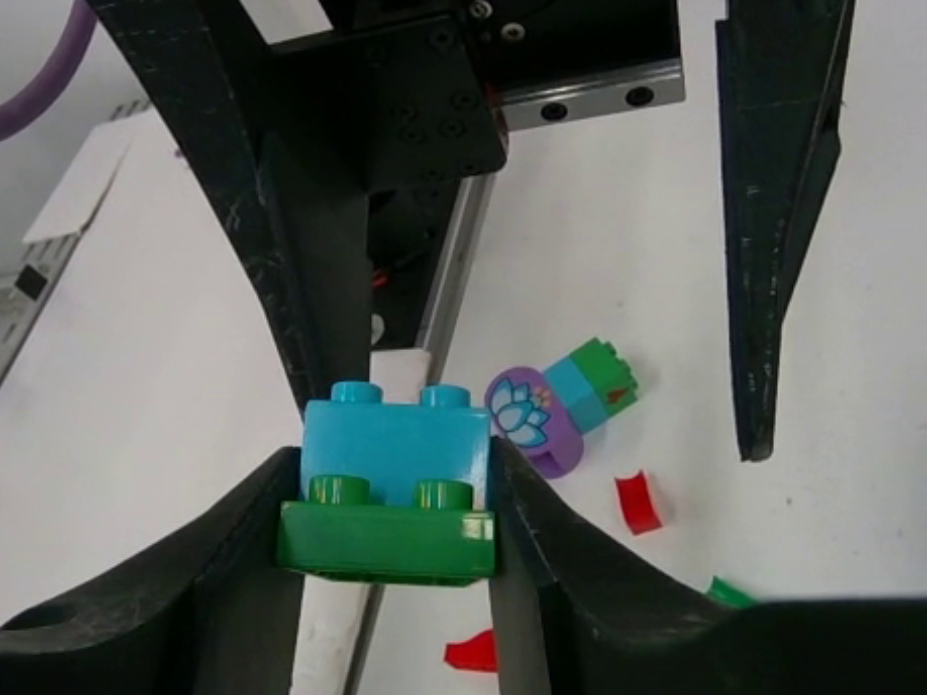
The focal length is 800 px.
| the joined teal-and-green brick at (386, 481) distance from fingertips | 0.017m |
